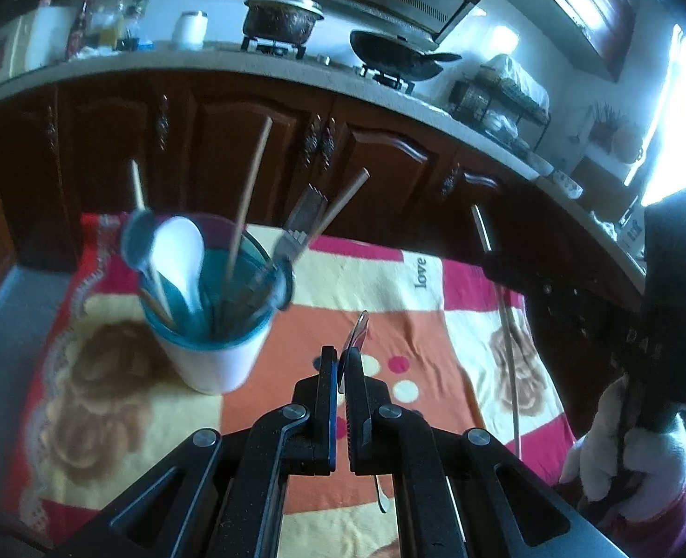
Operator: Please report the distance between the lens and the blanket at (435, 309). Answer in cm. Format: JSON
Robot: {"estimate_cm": 47.1}
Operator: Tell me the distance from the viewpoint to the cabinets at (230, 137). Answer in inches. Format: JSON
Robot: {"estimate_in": 24.5}
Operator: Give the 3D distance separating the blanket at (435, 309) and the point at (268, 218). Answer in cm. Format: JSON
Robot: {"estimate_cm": 56.3}
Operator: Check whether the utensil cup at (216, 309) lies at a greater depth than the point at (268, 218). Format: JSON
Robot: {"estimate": false}
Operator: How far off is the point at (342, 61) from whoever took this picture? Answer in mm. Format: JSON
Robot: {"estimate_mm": 947}
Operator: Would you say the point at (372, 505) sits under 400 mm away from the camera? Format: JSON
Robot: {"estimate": true}
